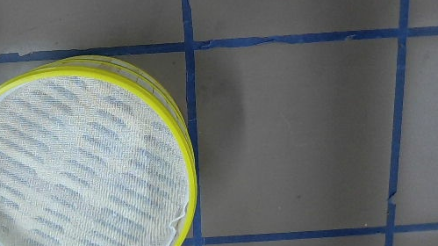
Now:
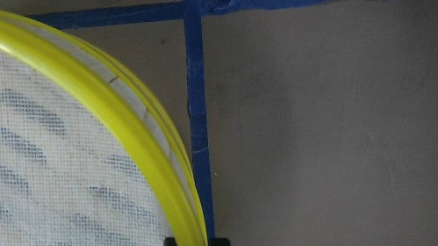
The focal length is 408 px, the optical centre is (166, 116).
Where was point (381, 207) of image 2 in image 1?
[286, 151]
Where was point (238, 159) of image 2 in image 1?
[212, 124]
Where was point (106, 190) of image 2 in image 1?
[150, 135]
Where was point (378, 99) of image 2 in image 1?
[285, 95]
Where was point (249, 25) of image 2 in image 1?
[219, 55]
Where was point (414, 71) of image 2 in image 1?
[304, 81]
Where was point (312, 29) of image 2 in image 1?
[251, 58]
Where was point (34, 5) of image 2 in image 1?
[107, 42]
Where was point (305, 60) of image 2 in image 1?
[247, 73]
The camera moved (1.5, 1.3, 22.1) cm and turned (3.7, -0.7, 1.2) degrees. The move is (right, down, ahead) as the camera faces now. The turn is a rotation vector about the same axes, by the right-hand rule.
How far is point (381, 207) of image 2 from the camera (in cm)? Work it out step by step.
Same point in image 1: (286, 151)
Lens distortion: small
With the camera's turn undone = (286, 151) rotated by (-3.7, 0.7, -1.2) degrees = (293, 175)
Disparity in x = 293 - 381 = -88 px
Pixels from centre = 293 - 166 = 127 px
Depth = (focal length * move right - pixels from centre * move ahead) / disparity = (408 * 1.5 - 127 * 22.1) / (-88) = (612 - 2806.7) / (-88) = -2194.7 / (-88) = 24.9 cm
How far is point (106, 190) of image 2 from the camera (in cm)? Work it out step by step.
Same point in image 1: (150, 135)
Lens distortion: small
With the camera's turn undone = (150, 135) rotated by (-3.7, 0.7, -1.2) degrees = (156, 162)
Disparity in x = 156 - 106 = 50 px
Pixels from centre = 156 - 166 = -10 px
Depth = (focal length * move right - pixels from centre * move ahead) / disparity = (408 * 1.5 - (-10) * 22.1) / 50 = (612 - (-221)) / 50 = 833 / 50 = 16.7 cm
